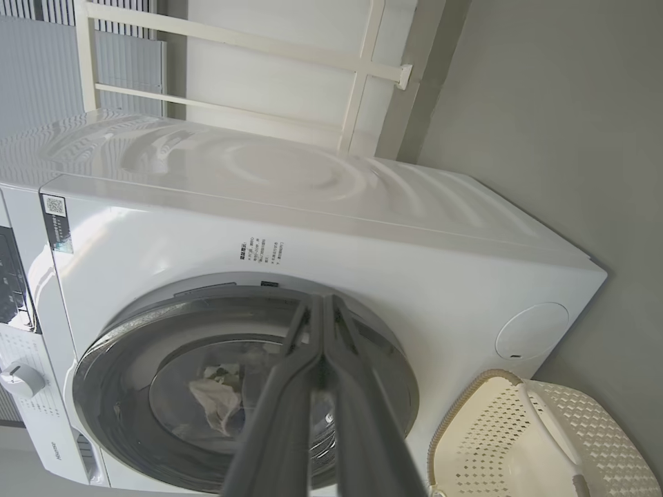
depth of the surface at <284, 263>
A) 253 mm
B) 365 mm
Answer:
B
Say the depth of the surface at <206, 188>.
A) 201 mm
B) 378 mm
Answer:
B
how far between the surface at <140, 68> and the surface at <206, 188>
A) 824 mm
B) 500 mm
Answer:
A
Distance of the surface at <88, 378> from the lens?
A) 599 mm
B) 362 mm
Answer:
B
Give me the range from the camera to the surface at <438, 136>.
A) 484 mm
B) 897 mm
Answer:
B
